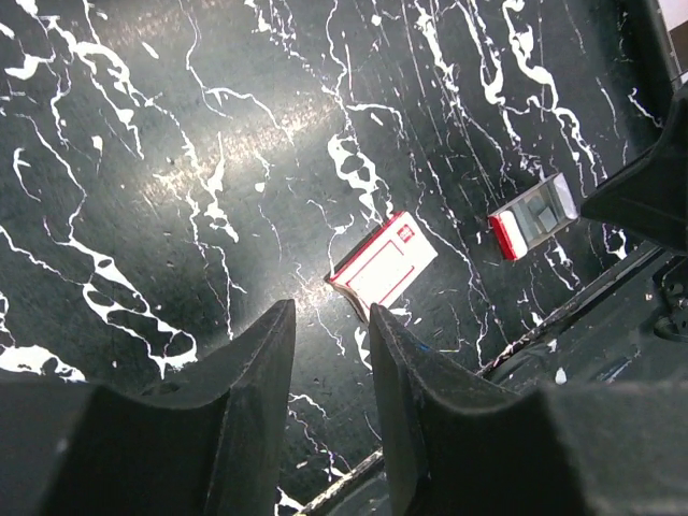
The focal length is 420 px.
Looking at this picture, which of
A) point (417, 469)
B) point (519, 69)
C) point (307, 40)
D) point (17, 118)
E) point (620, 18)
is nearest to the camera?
point (417, 469)

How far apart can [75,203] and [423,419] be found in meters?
0.23

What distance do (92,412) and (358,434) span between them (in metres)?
0.28

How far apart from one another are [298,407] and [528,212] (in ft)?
0.72

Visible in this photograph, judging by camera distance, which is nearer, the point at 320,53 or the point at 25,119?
the point at 25,119

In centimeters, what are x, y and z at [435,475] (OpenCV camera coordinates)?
(1.5, 3.1, 6.1)

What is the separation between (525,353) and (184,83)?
311mm

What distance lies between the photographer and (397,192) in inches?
11.33

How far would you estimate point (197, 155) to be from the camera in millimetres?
245

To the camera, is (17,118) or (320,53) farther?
(320,53)

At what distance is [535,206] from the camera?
32.3cm

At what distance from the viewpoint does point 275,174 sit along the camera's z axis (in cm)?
26.0

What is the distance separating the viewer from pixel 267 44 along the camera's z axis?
254mm

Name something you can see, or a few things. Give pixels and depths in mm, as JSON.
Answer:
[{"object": "red-and-white staple-box lid", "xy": [384, 258], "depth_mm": 275}]

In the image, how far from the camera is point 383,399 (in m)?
0.11

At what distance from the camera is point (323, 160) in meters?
0.27

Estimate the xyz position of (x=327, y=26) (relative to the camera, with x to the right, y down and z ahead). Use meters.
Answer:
(-0.006, -0.150, 0.266)

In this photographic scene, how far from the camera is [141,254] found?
23.8 cm
